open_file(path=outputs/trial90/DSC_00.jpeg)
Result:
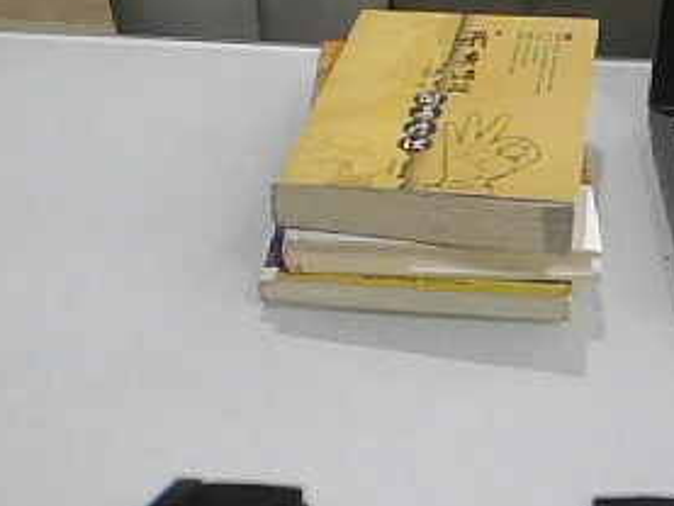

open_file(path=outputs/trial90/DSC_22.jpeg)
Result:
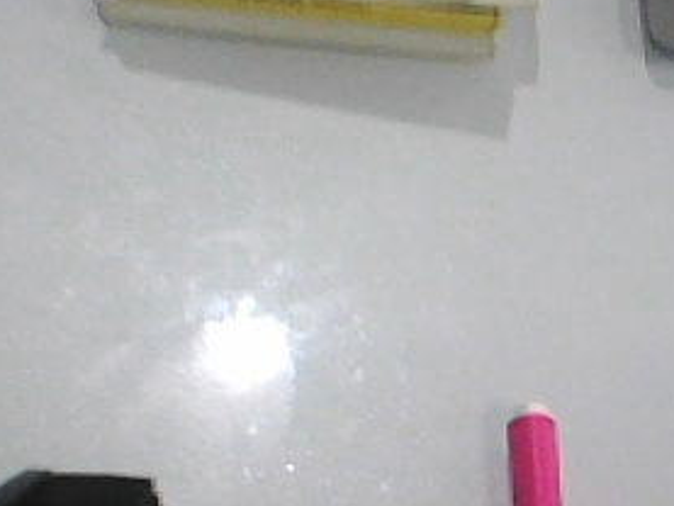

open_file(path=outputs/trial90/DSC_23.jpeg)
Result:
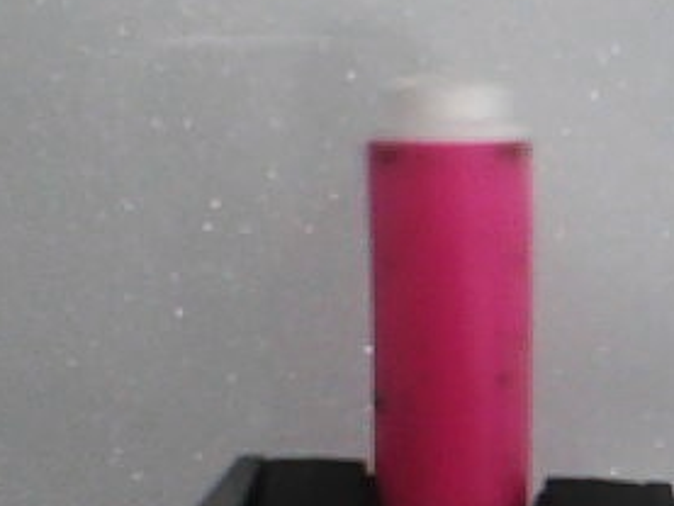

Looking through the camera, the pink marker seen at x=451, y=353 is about ten centimetres away.
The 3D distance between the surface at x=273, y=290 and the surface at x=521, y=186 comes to three centimetres.
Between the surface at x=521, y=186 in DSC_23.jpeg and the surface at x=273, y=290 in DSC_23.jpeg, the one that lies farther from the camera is the surface at x=273, y=290 in DSC_23.jpeg.
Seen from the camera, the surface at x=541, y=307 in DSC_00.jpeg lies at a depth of fifty-eight centimetres.
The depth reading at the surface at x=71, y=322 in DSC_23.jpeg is twelve centimetres.
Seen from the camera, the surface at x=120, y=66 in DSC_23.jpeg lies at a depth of twelve centimetres.
